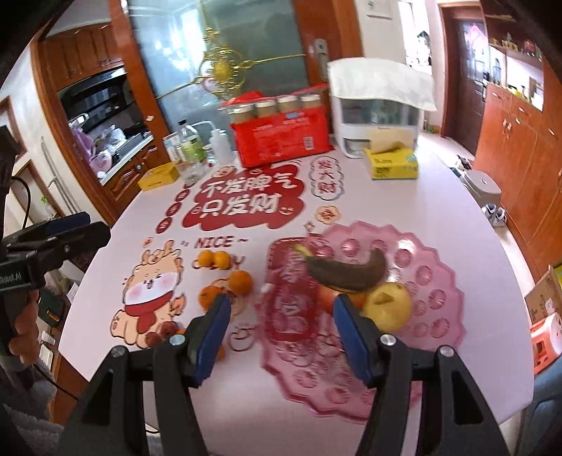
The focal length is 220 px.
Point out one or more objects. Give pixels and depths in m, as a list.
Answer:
- pink tray (439,281): 0.237 m
- blackened banana (348,272): 0.235 m

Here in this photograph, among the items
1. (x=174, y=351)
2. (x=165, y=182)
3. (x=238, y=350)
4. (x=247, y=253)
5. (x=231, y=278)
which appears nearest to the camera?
(x=174, y=351)

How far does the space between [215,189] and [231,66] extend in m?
0.454

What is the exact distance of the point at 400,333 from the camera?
0.815 feet

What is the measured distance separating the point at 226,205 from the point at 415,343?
19.72 inches

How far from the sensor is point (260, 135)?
0.563m

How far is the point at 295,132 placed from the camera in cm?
56.6

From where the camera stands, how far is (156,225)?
0.545 m

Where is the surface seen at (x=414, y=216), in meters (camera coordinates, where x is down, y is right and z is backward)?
(-0.054, 0.284, -0.393)

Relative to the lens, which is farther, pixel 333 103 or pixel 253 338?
pixel 333 103

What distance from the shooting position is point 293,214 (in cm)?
46.1

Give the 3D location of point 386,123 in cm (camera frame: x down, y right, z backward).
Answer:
(-32.4, 28.8, -47.5)

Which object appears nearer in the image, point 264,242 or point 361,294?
point 361,294

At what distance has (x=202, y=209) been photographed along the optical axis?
0.542 metres

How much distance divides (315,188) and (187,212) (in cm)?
35.1

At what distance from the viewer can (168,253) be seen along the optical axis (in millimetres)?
456

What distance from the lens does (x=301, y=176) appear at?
0.557 metres

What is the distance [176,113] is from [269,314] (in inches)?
32.90
